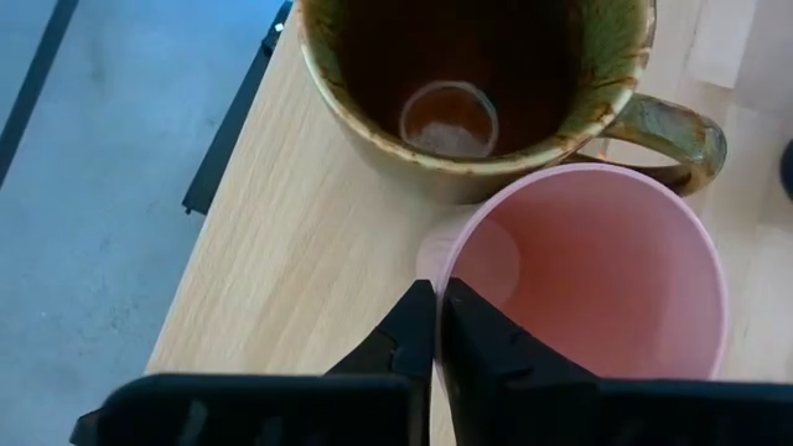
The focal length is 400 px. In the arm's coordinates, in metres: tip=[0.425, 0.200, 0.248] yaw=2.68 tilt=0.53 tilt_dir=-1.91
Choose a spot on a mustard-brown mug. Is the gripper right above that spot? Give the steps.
Mustard-brown mug: pixel (472, 87)
Where the gripper would land: (435, 297)
Error right in the picture ≈ 0.023 m
Error up in the picture ≈ 0.112 m
Picture right, in the arm's axes = (cos(yaw), sin(yaw)) = (cos(2.68), sin(2.68)) = (-0.895, 0.445)
Picture up, in the arm's axes = (-sin(yaw), cos(yaw)) = (-0.445, -0.895)
Move = error right × picture right + error up × picture up = 0.023 × (-0.895, 0.445) + 0.112 × (-0.445, -0.895) = (-0.070, -0.090) m
Target = tip + move = (0.425, 0.200) + (-0.070, -0.090) = (0.355, 0.110) m
Length of the move = √((-0.070)² + (-0.090)²) = 0.114 m
Lined up (within 0.02 m)? 0.114 ≥ 0.02, so no
